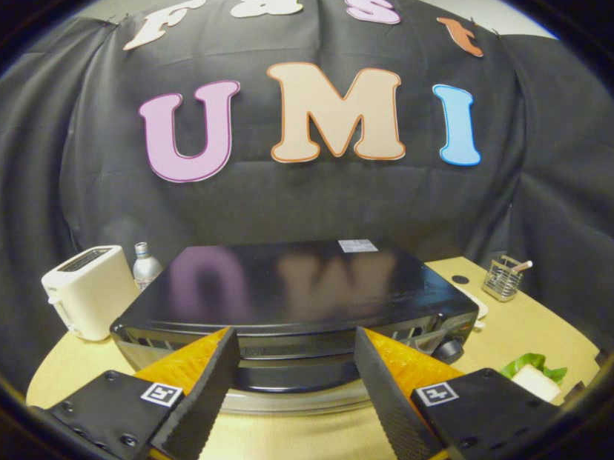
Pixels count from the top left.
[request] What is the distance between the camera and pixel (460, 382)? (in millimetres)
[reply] roughly 60 millimetres
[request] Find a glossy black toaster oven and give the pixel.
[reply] (292, 296)
